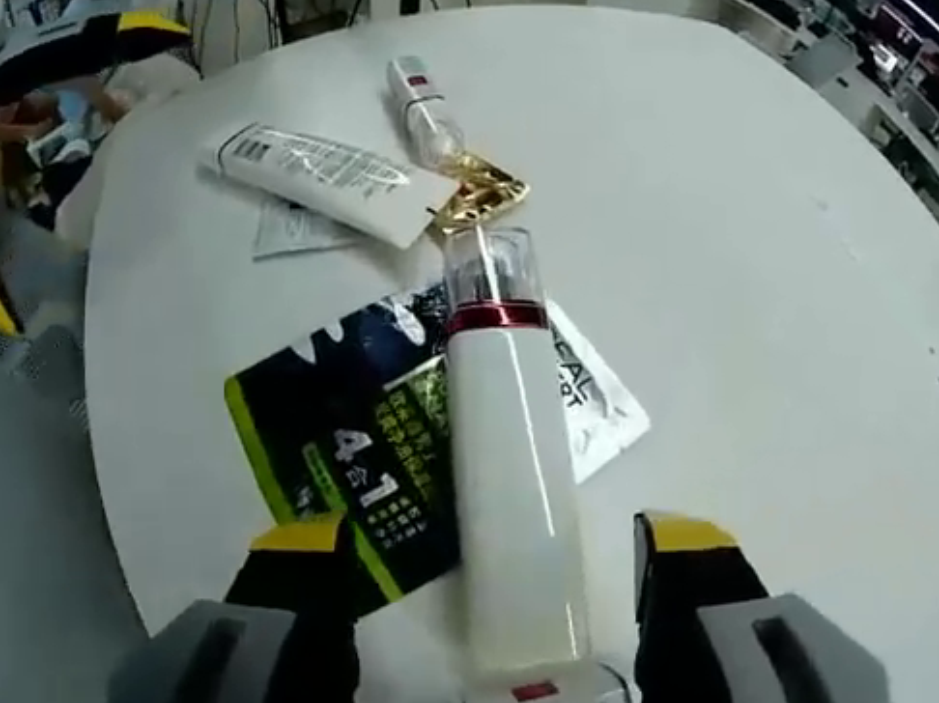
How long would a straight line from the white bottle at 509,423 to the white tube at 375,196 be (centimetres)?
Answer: 14.0
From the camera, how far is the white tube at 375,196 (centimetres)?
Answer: 19.8
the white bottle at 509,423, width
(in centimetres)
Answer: 3.8
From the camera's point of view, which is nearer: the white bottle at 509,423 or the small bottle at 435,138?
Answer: white bottle
